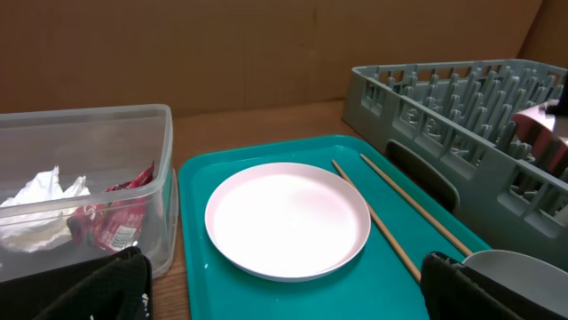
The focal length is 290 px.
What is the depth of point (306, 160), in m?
0.460
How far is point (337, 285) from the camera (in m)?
0.276
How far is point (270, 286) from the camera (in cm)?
27.3
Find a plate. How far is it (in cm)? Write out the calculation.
Location: (288, 220)
Opposite edges: (205, 222), (370, 222)
Size in pixels = 370 - 205 = 165 px
Real size ≈ 18.4 cm
Depth = focal length · real size / size in pixels = 290 · 18.4 / 165 = 32.3 cm
